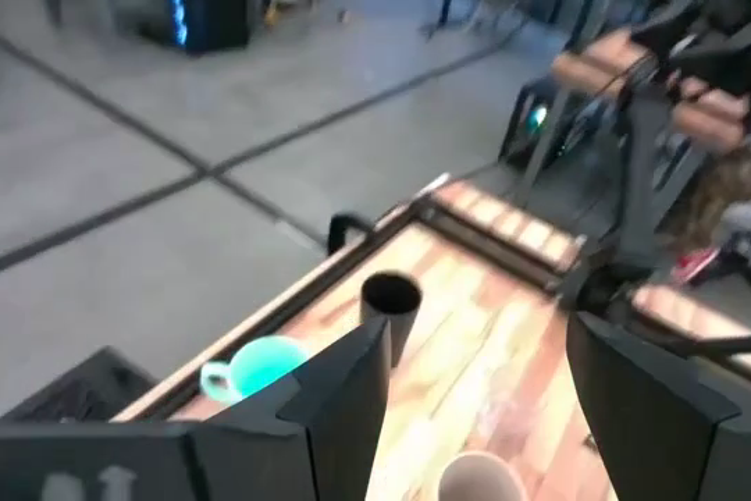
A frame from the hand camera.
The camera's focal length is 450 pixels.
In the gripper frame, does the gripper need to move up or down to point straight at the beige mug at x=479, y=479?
Down.
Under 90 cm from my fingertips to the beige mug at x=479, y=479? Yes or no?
Yes.
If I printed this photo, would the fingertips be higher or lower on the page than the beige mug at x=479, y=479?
Higher.
